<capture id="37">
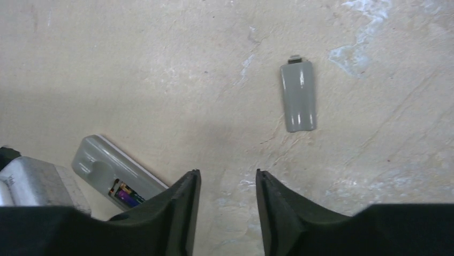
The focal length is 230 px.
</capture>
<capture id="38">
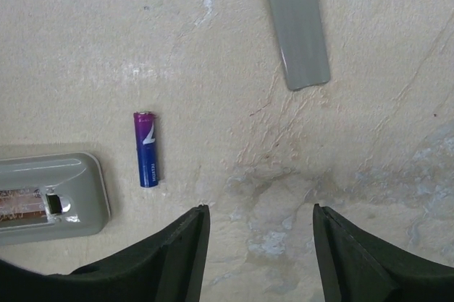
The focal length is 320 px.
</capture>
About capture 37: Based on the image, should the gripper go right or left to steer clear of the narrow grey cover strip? Left
